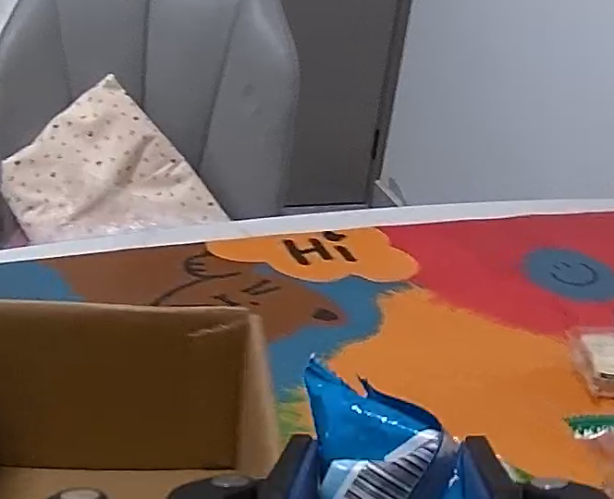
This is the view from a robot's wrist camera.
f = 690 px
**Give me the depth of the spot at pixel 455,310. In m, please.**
Roughly 0.51 metres

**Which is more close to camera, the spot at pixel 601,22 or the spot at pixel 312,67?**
The spot at pixel 601,22

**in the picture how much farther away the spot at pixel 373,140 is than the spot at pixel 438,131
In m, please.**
Roughly 0.32 metres

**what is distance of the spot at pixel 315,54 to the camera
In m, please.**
Roughly 2.06 metres

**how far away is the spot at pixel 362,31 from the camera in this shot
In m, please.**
Roughly 2.07 metres

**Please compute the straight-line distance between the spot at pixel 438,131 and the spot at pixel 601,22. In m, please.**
Roughly 0.72 metres

